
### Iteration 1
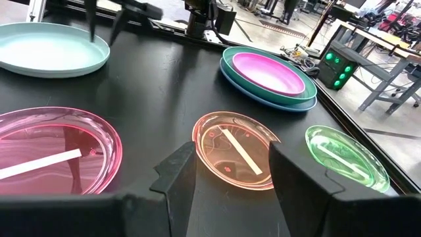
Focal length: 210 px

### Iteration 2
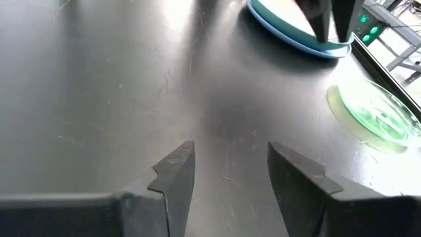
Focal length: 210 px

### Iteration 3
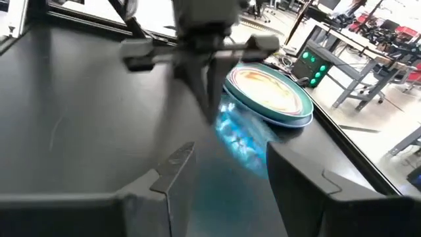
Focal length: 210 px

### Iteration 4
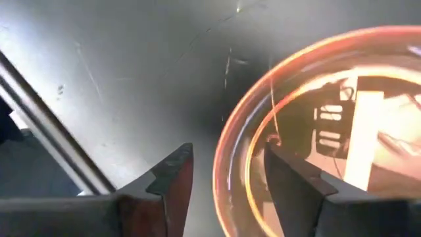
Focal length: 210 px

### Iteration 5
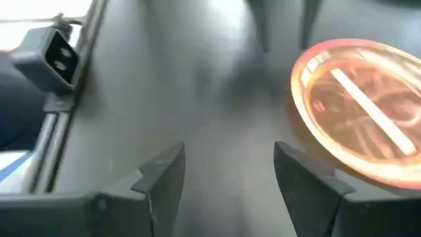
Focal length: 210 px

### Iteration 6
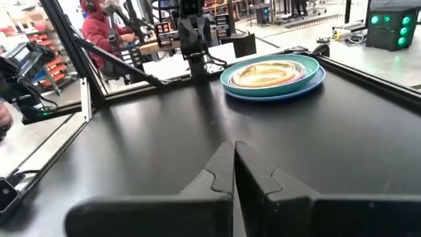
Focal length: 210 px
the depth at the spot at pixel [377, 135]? 0.322 m
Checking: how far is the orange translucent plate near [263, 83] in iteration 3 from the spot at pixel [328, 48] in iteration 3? 3.869 m
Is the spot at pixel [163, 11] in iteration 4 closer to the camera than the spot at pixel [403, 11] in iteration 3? yes
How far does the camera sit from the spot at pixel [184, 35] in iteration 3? 0.236 m
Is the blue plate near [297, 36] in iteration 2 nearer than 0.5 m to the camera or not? yes
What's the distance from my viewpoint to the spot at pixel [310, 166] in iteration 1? 0.076 m
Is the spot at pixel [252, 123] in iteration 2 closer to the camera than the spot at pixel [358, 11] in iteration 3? yes
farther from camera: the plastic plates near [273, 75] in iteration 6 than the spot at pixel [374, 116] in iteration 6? yes
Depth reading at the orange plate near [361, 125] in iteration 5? 0.193 m
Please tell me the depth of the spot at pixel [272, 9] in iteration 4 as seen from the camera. 0.108 m
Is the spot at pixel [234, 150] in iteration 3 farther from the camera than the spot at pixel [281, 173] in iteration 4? yes
